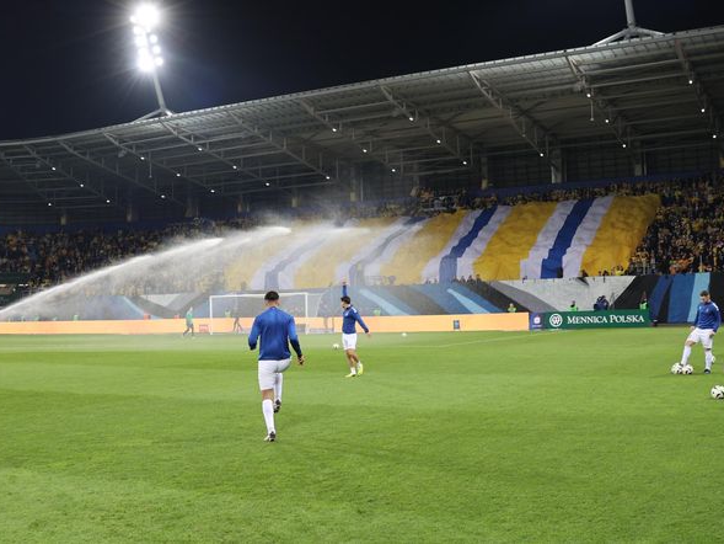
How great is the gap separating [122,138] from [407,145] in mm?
23640

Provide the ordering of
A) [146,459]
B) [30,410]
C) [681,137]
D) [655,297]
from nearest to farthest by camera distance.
[146,459] → [30,410] → [655,297] → [681,137]

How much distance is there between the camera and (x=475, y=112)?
2269 inches

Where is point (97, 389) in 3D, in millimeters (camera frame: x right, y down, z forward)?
(-6575, 2920, 19522)

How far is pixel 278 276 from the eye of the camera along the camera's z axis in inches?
2527

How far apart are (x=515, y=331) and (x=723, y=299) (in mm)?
12070

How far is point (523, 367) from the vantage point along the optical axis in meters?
22.2

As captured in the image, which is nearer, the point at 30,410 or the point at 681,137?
the point at 30,410

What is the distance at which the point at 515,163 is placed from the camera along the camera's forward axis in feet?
226

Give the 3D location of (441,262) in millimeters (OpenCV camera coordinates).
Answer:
(5970, -690, 58866)

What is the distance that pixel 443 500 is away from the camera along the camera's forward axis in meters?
7.76

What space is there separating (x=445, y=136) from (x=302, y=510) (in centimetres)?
5692

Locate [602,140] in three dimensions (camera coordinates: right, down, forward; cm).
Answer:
(1963, -1067, 6430)

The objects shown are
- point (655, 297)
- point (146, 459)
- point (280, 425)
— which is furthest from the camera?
point (655, 297)

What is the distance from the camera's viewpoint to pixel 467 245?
6017 centimetres

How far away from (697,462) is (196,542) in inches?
229

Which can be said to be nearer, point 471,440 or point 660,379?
point 471,440

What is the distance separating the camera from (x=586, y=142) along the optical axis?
65.4 m

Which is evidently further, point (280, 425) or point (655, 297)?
point (655, 297)

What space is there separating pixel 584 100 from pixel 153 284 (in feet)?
127

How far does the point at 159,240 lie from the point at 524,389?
6477 centimetres

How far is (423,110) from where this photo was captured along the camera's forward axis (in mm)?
56540

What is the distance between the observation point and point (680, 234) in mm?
51932
